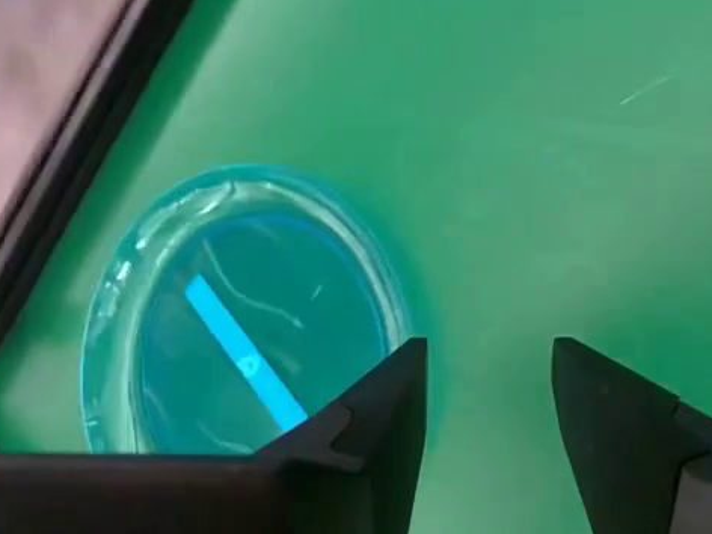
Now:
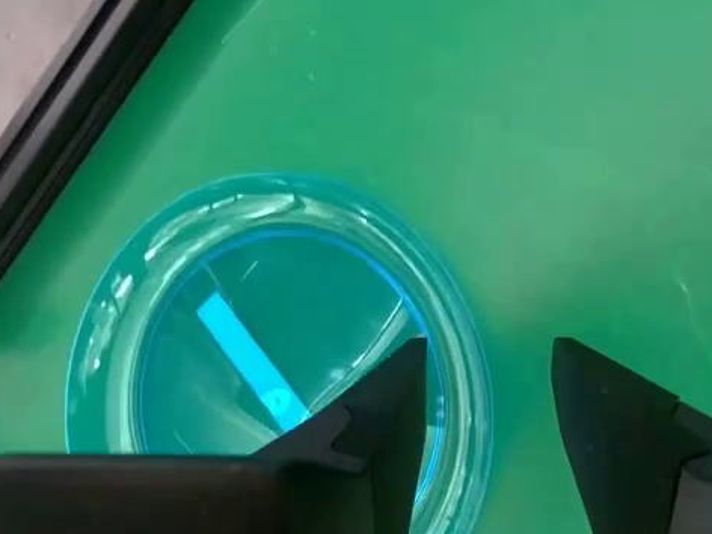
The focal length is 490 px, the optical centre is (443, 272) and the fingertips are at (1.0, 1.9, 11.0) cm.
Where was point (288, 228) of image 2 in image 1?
[260, 213]
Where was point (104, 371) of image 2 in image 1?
[109, 346]
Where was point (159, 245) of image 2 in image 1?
[149, 234]
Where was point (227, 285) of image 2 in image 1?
[209, 267]
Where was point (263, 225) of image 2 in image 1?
[237, 211]
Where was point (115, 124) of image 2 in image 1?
[127, 129]
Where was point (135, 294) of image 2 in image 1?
[132, 278]
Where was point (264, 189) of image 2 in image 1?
[240, 178]
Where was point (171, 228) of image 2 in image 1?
[157, 218]
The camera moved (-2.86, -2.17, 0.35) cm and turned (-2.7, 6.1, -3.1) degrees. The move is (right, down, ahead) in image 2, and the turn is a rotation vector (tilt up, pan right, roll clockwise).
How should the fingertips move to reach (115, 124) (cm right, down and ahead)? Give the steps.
Match in image 1: (127, 129)
Lens distortion: small
With the camera's turn undone = (127, 129) rotated by (2.7, -6.1, 3.1) degrees = (51, 71)
Disparity in x = 51 − 115 = -64 px
Pixels from centre = 51 − 443 = -392 px
Depth = (focal length × move right − pixels from centre × move ahead) ÷ disparity = (490 × (-2.86) − (-392) × 0.35) ÷ (-64) = (-1401.4 − (-137.2)) ÷ (-64) = -1264.2 ÷ (-64) = 19.8 cm
Right of the camera ≈ -13.5 cm
Down from the camera ≈ -6.0 cm
Offset = (right, down, depth) − fingertips = (-13.5, -6.0, 19.8) − (1.0, 1.9, 11.0) = (-14.5, -7.9, 8.8) cm
Would the fingertips close on that exact spot? no
